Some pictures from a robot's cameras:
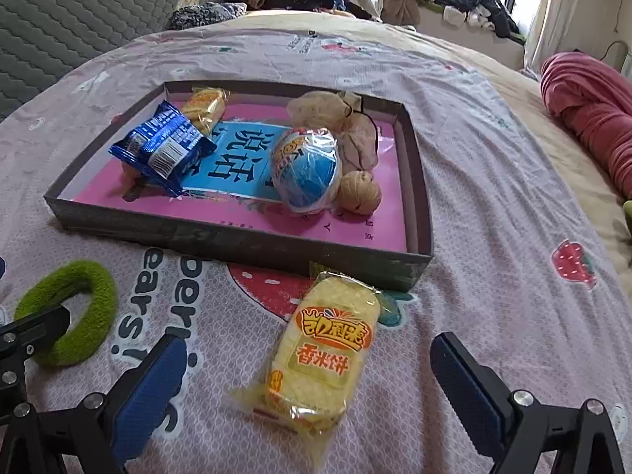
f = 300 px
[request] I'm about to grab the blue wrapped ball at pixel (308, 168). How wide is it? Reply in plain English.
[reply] To fit around the blue wrapped ball at pixel (308, 168), the fingers should spread 46 mm.
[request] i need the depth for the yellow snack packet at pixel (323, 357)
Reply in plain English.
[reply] The camera is separated from the yellow snack packet at pixel (323, 357) by 122 mm.
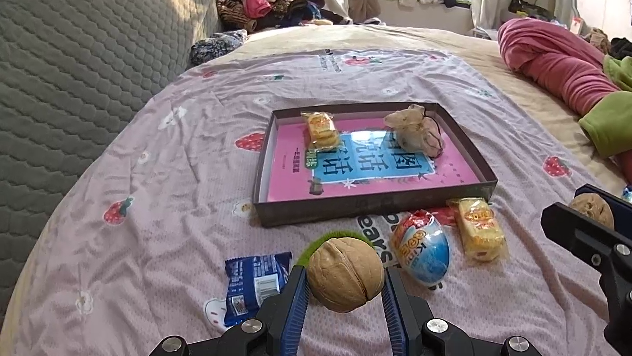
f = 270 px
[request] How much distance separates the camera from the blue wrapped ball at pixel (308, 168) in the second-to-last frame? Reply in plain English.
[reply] From the lens, the blue wrapped ball at pixel (308, 168) in the second-to-last frame is about 178 mm away.
